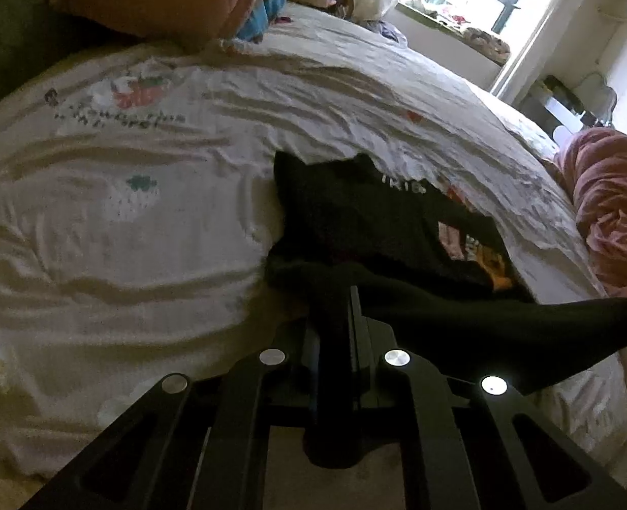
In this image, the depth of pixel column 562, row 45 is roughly 6 feet.
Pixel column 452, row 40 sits 7 feet from the camera.
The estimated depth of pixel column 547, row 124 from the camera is 7 feet.
